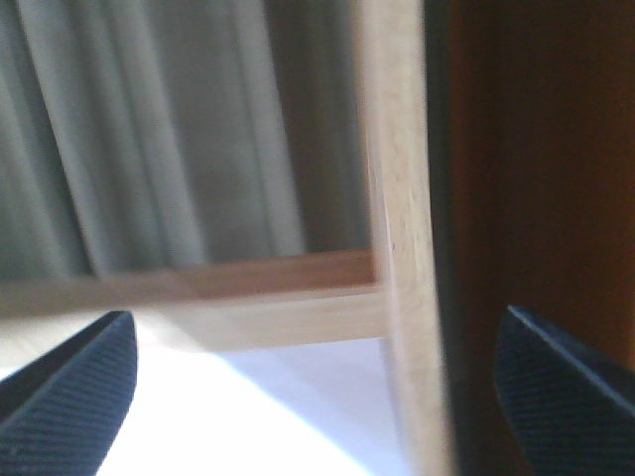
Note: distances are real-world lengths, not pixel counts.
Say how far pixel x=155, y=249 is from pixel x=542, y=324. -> 24.7 in
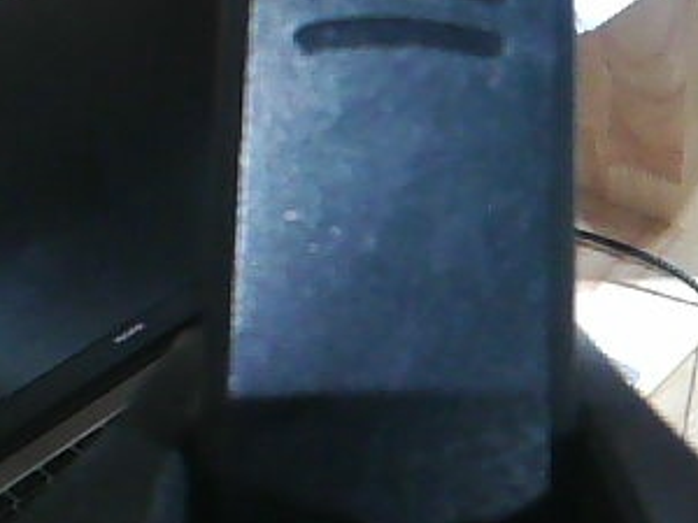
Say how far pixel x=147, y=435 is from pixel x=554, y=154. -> 1.6 in
